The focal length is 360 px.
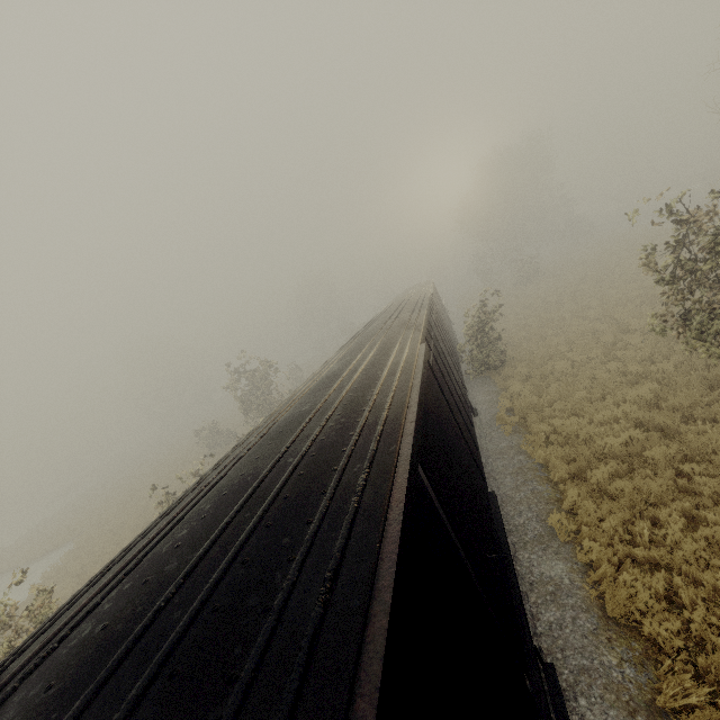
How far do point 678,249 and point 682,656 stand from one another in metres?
8.45

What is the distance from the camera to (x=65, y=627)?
260cm

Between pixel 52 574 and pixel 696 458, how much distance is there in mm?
31461

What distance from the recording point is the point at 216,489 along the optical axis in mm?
3758

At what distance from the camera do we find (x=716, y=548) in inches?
248

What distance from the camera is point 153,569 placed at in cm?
266

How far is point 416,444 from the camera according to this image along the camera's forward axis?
10.9 feet

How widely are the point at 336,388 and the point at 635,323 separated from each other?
15.6 metres

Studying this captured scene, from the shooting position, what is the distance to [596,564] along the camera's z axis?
6.89 m

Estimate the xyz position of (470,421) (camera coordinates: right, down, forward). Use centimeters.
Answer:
(317, 175, 1029)

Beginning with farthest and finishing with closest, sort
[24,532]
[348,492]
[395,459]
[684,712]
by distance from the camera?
1. [24,532]
2. [684,712]
3. [395,459]
4. [348,492]

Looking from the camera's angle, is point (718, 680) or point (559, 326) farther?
point (559, 326)

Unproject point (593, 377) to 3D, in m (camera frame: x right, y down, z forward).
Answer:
(9.09, 0.68, 14.02)

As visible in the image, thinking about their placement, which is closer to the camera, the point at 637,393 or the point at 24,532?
the point at 637,393

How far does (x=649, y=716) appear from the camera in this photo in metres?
4.64

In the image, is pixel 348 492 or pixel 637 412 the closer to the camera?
pixel 348 492

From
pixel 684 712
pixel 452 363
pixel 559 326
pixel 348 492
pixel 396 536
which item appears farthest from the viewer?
pixel 559 326

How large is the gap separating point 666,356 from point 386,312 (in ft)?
34.0

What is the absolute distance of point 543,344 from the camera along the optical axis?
18828mm
